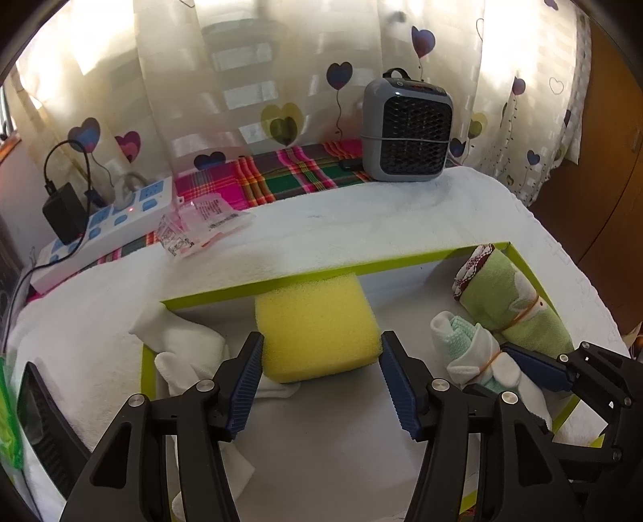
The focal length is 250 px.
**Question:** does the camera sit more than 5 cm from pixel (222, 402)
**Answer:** Yes.

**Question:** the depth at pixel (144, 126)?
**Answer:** 21.8 cm.

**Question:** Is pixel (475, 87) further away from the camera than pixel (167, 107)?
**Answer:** Yes.

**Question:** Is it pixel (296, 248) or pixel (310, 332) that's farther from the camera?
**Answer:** Pixel (296, 248).

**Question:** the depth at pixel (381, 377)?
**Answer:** 13.3 cm.

